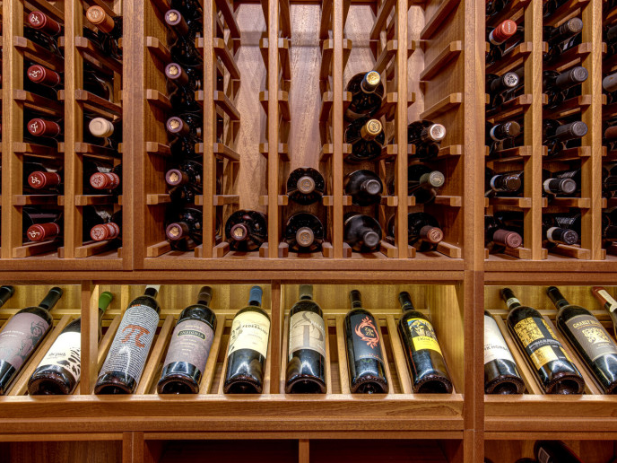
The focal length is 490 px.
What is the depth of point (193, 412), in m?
0.825
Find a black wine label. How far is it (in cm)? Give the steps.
Position in the image: (539, 341)
Edge pixels: (521, 320), (555, 360)
Size in pixels = √((555 − 521)² + (360 − 320)²) = 52 px
True size ≈ 9.3 cm
Depth = focal length × true size / size in pixels = 490 × 9.3 / 52 = 87.6 cm
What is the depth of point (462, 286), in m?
0.837
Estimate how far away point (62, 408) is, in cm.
82.3
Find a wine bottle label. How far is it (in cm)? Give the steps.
Position in the image: (132, 342)
Edge pixels: (118, 371), (148, 306)
Size in pixels = √((148 − 118)² + (371 − 306)²) = 72 px
True size ≈ 12.7 cm
Depth = focal length × true size / size in pixels = 490 × 12.7 / 72 = 86.4 cm
